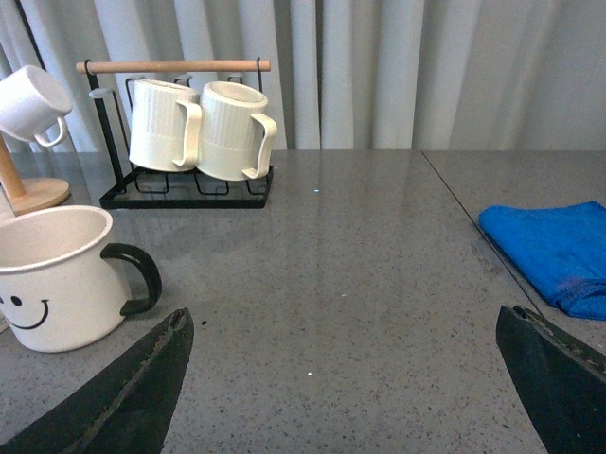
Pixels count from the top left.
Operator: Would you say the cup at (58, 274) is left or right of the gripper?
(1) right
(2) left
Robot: (2) left
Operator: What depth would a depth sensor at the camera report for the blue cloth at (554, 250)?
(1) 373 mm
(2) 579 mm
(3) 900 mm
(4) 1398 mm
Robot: (1) 373 mm
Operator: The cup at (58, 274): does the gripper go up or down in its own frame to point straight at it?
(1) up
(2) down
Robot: (2) down
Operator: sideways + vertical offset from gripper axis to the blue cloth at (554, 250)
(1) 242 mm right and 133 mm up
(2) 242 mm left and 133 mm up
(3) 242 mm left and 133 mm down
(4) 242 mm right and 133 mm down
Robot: (4) 242 mm right and 133 mm down
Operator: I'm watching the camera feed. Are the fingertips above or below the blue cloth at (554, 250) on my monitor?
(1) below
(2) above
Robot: (1) below
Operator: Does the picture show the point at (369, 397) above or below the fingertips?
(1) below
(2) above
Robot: (1) below
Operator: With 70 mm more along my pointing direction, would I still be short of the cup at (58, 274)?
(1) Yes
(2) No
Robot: (1) Yes
